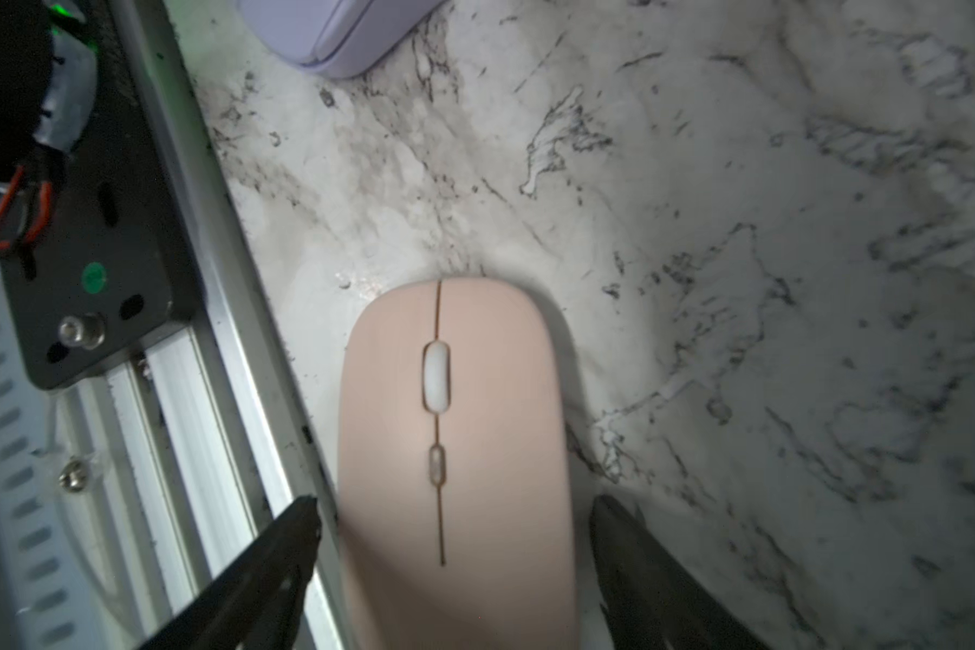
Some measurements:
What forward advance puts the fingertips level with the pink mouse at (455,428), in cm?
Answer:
0.6
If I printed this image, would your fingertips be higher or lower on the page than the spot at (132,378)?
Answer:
lower
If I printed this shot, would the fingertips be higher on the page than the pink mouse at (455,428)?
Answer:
no
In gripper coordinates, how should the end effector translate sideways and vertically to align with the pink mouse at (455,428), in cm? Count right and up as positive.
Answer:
-0.2, 2.6
